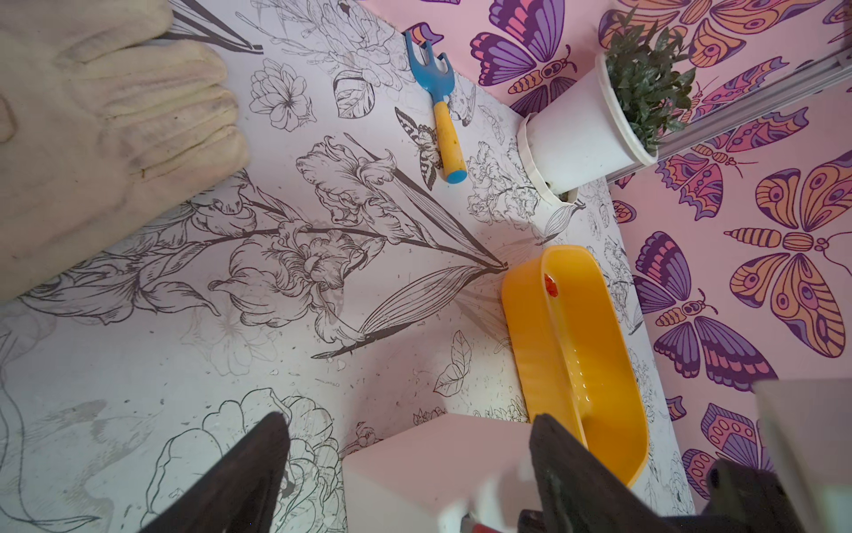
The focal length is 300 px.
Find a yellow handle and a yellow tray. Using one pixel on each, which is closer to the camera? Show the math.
Yellow handle: at (447, 139), depth ~ 35.8 cm
Yellow tray: at (563, 313), depth ~ 44.0 cm
Comparison: 35.8 < 44.0
Answer: yellow handle
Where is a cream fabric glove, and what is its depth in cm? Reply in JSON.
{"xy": [120, 134], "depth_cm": 17.8}
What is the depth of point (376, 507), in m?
0.172
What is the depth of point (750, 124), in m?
0.596
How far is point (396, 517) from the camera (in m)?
0.157
